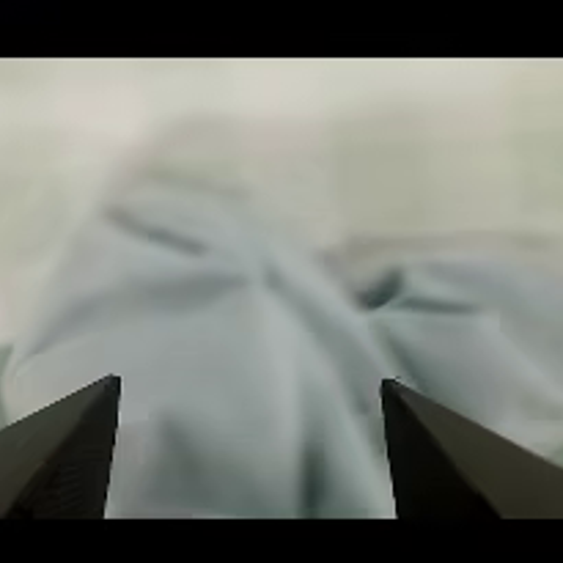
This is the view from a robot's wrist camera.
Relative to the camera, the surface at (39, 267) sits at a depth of 290 mm.
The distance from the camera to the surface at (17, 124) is 281 mm.
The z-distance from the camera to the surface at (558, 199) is 290 mm.
